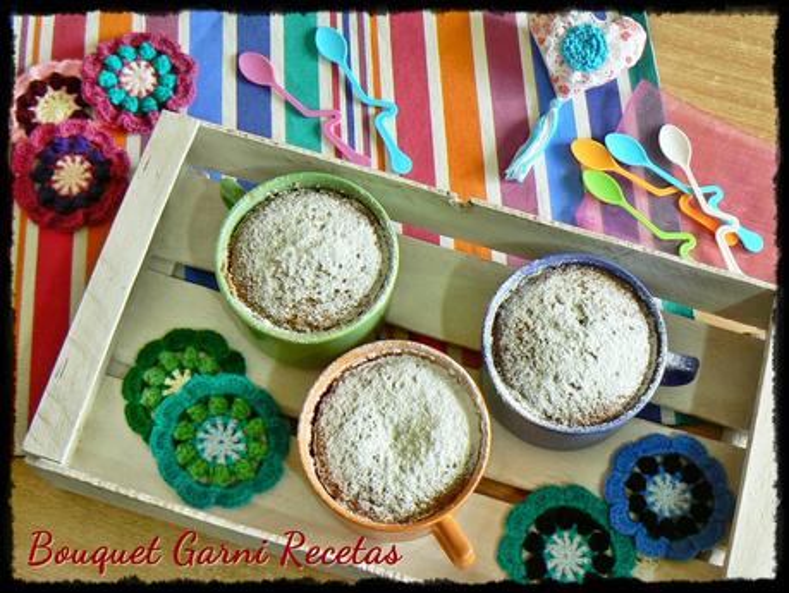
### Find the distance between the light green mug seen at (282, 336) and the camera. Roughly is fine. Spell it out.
twenty-seven inches

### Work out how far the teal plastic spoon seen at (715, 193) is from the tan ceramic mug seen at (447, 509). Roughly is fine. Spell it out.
eleven inches

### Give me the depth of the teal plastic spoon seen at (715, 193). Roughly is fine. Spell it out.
thirty-two inches

